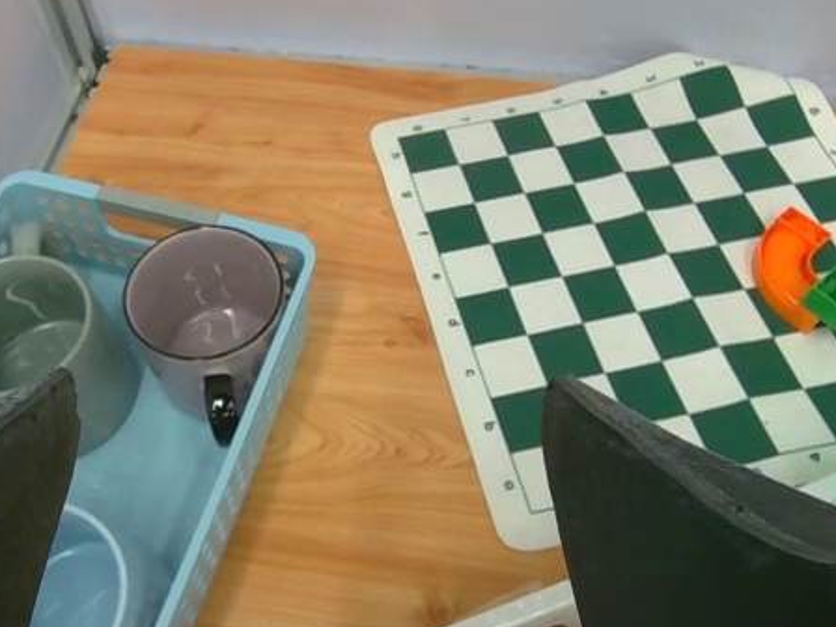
How far forward along the gripper's axis does the grey mug at (206, 282) sit relative to the gripper's fingertips?
0.233 m ahead.
Which side of the fingers is the grey mug at (206, 282) on, and how far over?
About 0.066 m to the left.
By how much should the gripper move forward to bring its tips level with the blue basket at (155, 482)?
The blue basket: 0.133 m.
L/R offset to the blue basket from the tips?
Best guess: 0.094 m to the left.
